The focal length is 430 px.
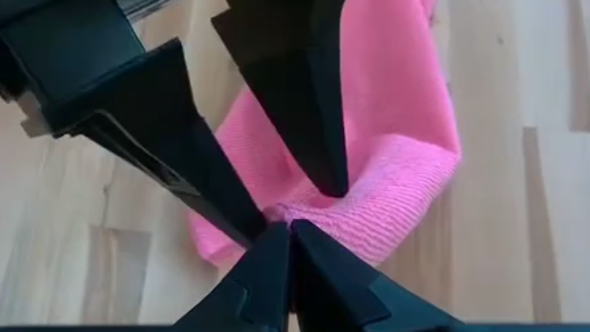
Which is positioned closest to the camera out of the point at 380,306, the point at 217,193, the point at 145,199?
the point at 380,306

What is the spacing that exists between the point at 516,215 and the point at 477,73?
3.69 inches

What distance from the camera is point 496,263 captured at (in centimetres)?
25.9

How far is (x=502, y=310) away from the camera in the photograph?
25.2 centimetres

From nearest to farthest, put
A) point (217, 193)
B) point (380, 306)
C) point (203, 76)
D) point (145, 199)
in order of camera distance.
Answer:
point (380, 306) < point (217, 193) < point (145, 199) < point (203, 76)

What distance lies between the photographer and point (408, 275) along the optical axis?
255 millimetres

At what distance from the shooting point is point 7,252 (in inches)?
9.73

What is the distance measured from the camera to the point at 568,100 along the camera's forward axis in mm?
290

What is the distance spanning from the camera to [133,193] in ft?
0.858

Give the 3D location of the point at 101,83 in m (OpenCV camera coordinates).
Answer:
(-0.037, -0.016, 0.079)

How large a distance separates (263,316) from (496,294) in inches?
9.15

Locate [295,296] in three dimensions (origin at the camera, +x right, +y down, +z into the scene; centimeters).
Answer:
(0.0, 2.8, 9.2)

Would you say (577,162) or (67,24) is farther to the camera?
(577,162)

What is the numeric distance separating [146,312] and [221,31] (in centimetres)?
17.3

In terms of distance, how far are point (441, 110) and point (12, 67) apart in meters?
0.206

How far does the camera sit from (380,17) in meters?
0.238

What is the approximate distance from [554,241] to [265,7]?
0.227 meters

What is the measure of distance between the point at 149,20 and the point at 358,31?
0.494ft

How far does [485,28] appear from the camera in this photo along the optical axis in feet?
0.995

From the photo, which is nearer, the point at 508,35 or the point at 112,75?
the point at 112,75

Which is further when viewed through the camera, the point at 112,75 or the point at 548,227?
the point at 548,227

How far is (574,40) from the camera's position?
303mm

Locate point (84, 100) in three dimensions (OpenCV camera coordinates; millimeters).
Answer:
(-40, -13, 78)
